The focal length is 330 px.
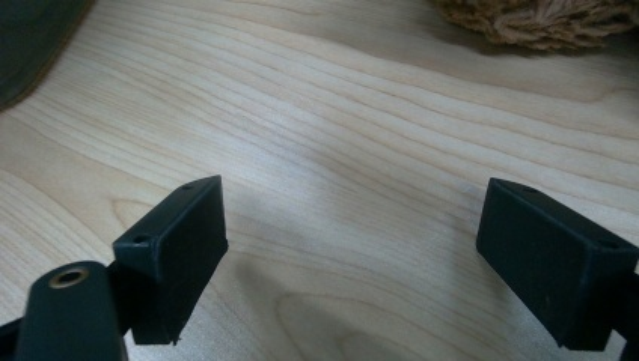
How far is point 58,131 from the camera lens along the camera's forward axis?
0.489ft

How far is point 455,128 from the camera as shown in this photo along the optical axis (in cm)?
12.6

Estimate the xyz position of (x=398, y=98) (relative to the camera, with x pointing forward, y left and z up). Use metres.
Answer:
(0.137, -0.033, 0.034)

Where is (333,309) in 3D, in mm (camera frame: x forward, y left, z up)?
(100, -5, -39)

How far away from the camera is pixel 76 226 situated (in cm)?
12.4

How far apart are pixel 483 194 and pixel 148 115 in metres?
0.143

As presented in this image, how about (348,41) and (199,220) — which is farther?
(348,41)

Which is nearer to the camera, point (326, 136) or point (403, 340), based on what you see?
point (403, 340)

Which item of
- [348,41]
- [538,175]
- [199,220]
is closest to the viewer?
[199,220]

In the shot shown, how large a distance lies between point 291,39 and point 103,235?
12.0 centimetres

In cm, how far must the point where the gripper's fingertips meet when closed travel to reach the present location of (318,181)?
1.4

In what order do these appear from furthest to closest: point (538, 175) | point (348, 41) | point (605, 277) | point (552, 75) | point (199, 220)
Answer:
point (348, 41) > point (552, 75) > point (538, 175) > point (199, 220) > point (605, 277)

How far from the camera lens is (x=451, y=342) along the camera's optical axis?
0.092 metres

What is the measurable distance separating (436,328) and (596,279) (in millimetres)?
47

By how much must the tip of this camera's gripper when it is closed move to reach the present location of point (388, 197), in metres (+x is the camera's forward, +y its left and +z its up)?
(0.003, -0.015, 0.000)

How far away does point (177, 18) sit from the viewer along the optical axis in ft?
0.599

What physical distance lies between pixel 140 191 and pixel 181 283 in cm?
7.3

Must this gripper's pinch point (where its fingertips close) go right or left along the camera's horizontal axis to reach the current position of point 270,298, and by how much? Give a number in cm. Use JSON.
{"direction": "left", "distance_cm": 2.4}

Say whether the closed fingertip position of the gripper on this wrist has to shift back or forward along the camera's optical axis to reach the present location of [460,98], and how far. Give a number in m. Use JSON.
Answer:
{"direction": "forward", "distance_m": 0.021}

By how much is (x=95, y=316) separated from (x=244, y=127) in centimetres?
9.8

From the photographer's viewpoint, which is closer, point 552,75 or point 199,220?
point 199,220

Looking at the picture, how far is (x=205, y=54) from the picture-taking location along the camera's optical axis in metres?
0.164

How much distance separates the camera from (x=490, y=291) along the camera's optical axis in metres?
0.097

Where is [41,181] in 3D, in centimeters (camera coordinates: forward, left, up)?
(13.6, 11.6, 0.0)

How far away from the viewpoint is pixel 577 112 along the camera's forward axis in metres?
0.124

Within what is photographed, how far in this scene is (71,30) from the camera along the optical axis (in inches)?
7.40

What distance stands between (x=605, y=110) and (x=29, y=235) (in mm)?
223
